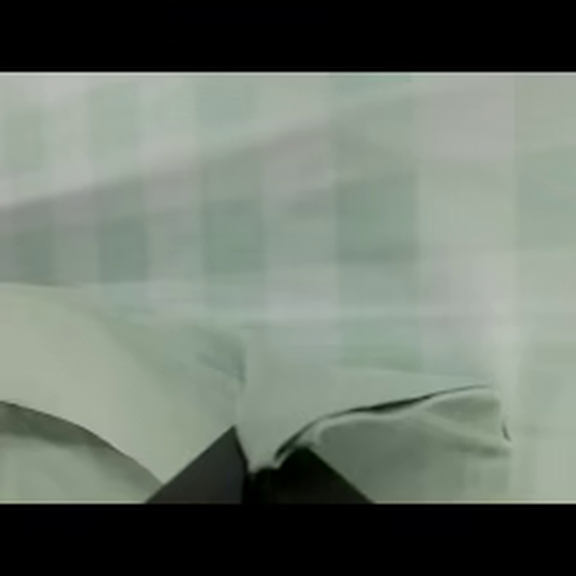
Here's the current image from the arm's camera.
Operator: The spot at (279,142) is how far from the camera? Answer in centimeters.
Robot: 28.7 cm
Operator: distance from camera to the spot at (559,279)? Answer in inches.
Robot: 9.3 in
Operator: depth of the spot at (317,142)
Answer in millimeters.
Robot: 277 mm
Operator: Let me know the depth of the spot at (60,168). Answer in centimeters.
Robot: 36.2 cm
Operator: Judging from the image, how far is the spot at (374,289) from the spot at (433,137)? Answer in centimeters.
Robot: 7.0 cm
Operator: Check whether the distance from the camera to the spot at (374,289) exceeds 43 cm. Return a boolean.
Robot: False
